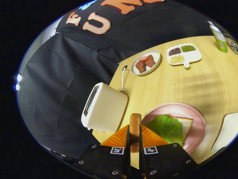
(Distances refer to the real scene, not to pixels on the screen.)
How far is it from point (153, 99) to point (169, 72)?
141mm

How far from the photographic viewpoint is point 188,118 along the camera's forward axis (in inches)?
5.34

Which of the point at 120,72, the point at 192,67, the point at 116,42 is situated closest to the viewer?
the point at 192,67

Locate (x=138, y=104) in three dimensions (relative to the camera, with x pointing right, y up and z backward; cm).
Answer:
(7.8, -7.1, -32.9)

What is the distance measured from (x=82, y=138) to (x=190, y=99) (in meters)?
1.129

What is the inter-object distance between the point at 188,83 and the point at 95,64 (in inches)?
38.91

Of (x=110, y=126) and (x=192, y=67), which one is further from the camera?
(x=110, y=126)

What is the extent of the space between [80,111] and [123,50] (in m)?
0.928

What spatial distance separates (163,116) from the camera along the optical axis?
0.201 meters

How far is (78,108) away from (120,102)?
27.96 inches

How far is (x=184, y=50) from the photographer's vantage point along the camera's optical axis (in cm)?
23.1

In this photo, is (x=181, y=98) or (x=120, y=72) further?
(x=120, y=72)

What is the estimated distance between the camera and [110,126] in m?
0.311

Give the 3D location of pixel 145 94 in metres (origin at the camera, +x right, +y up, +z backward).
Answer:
(0.109, -0.022, -0.323)

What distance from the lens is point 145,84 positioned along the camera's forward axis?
13.73 inches

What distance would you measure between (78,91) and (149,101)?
0.824m

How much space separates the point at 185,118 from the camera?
0.147 meters

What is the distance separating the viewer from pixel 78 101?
84.6 cm

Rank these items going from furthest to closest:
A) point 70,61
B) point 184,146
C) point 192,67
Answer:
point 70,61 → point 192,67 → point 184,146

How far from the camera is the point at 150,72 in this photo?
34.8 cm

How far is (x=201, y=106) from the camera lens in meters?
0.127

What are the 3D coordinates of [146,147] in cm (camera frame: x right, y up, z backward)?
(2.4, -7.0, -6.1)

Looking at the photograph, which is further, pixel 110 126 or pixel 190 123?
pixel 110 126
